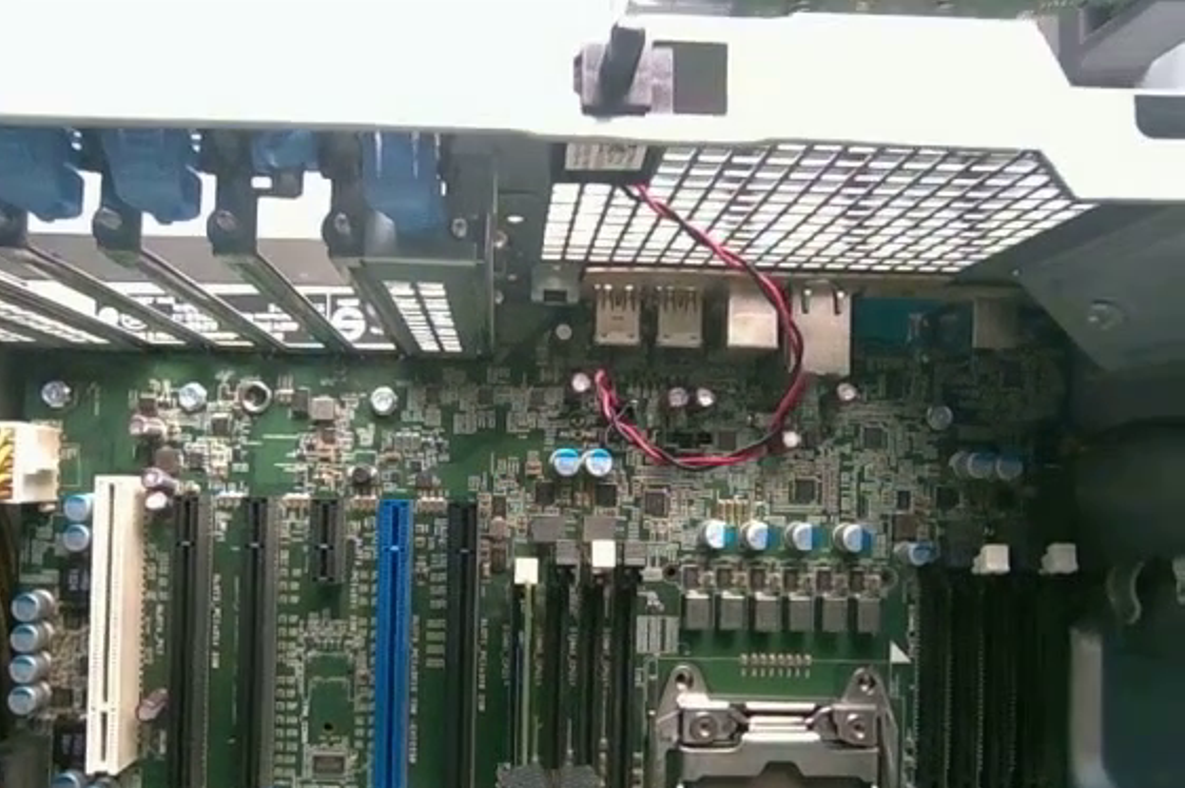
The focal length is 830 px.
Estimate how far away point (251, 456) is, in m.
0.26
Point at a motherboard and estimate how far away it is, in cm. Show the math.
Pixel: (344, 593)
Edge pixels: (16, 659), (918, 591)
Span in pixels = sqrt((918 - 16)^2 + (659 - 591)^2) = 905 px
Physical span: about 27.4 cm
Distance from the camera = focal length * physical span / span in pixels = 830 * 27.4 / 905 = 25.1 cm
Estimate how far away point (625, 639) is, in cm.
25.3
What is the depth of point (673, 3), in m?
0.24
